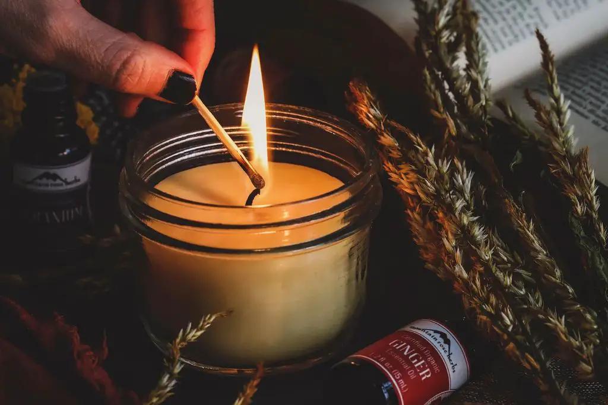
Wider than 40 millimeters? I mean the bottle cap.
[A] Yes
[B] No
B
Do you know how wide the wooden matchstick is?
3 millimeters
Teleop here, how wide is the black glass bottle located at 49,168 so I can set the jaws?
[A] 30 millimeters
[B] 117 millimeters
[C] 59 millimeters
A
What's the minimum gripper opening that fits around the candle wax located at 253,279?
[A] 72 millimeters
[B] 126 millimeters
A
